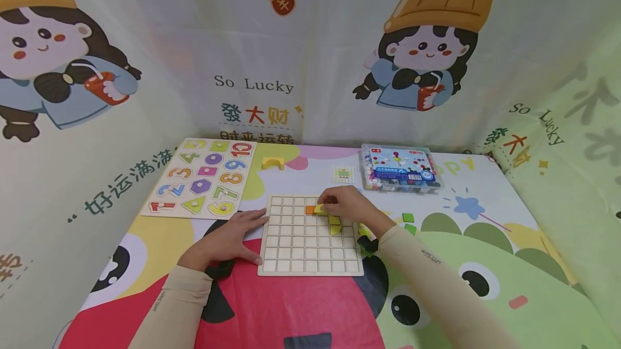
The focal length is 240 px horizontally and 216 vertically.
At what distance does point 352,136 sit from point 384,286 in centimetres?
49.2

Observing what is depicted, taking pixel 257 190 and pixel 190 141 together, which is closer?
pixel 257 190

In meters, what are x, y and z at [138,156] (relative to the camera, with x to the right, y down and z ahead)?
(-0.528, -0.060, 0.727)

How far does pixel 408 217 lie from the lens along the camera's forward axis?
0.592 meters

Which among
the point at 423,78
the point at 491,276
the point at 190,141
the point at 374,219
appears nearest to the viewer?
the point at 374,219

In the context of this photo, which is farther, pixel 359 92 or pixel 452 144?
pixel 452 144

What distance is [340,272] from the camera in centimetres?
49.8

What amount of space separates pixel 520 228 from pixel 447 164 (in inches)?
9.84

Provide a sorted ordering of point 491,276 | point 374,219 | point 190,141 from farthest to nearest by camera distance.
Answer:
point 190,141 → point 491,276 → point 374,219

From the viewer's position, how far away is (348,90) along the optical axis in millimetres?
640

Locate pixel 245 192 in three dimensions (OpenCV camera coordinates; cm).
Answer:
(-17.0, 5.3, 61.7)

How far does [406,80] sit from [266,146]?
17.46 inches

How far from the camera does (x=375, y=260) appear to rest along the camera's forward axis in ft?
1.704

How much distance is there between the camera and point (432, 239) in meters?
0.561

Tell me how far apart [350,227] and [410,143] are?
0.415 m

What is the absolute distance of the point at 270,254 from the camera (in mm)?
514

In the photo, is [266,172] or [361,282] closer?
[361,282]

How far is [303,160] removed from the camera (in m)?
0.707

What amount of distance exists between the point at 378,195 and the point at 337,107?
30.5 centimetres

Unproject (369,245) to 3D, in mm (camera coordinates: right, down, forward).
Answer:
(120, 161, 482)

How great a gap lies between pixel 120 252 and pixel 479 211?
859mm

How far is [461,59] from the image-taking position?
22.13 inches

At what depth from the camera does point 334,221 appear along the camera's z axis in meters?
0.576
